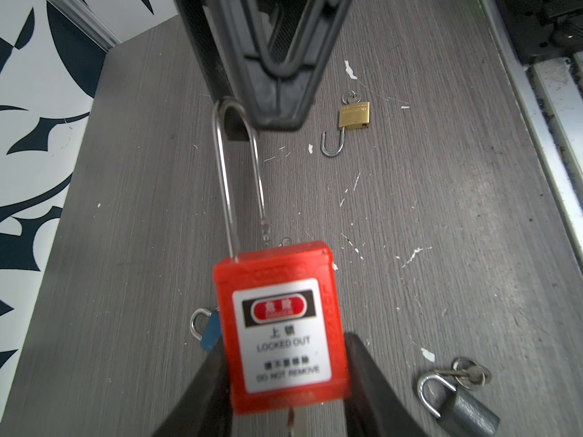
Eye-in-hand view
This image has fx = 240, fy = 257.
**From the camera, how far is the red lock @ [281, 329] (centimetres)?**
8

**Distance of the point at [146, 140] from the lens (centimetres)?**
43

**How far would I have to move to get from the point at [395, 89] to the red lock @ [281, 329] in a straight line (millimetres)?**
301

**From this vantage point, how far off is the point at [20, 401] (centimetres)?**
37

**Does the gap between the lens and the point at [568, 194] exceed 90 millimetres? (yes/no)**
Yes

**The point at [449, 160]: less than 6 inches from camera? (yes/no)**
No

